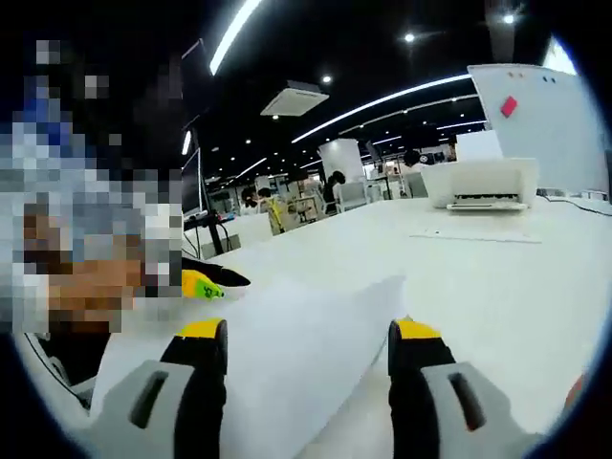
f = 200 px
- Of the spot at (x=349, y=272) and the spot at (x=391, y=300), which one is farther from the camera?
- The spot at (x=349, y=272), it's more distant.
- Of the spot at (x=437, y=177) and the spot at (x=410, y=305), which one is farther from the camera?
- The spot at (x=437, y=177), it's more distant.
- Of the spot at (x=352, y=99) and the spot at (x=250, y=371), which one is farther from the camera?
- The spot at (x=352, y=99), it's more distant.
- Quick one: depth of the spot at (x=359, y=214)? (in centimetres)
- I'd say 78.3cm.
- How much distance lies between the spot at (x=359, y=214) and the spot at (x=349, y=272), point to point? (in centimetres)
- 52.8cm or so.
- Taking depth into account, what's the distance between the spot at (x=391, y=300) and the spot at (x=250, y=371)? (in centimetres)
- I get 15.6cm.
